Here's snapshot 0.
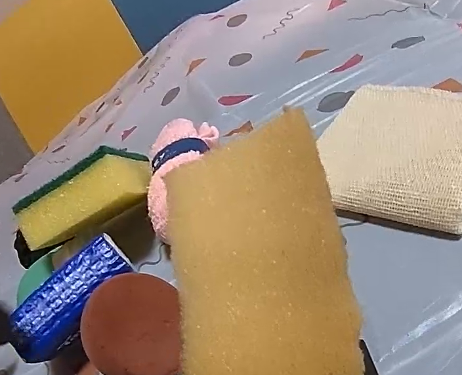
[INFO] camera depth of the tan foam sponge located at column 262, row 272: 3 inches
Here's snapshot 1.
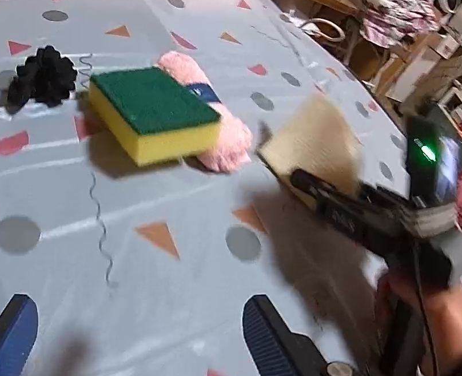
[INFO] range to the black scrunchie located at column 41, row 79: 10 inches
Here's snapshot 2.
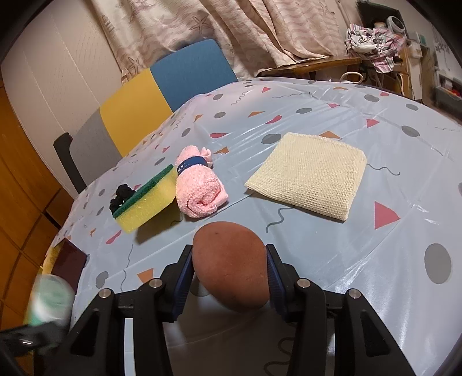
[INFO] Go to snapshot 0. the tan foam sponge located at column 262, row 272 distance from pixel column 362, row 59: 12 inches
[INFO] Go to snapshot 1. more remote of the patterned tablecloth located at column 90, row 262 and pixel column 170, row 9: Pixel column 170, row 9
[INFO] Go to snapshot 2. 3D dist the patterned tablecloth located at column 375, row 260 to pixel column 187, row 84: 38 inches
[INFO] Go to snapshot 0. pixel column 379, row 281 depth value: 6 inches
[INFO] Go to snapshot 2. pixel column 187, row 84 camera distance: 29 inches
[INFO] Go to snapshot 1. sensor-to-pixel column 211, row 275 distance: 10 inches
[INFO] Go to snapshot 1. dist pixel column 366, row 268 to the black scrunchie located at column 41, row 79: 14 inches
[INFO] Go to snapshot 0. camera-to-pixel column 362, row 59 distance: 13 inches
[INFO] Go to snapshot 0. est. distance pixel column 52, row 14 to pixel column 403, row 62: 36 inches
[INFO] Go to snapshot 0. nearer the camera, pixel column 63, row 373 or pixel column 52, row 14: Pixel column 63, row 373
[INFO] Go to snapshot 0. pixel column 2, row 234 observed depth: 19 inches
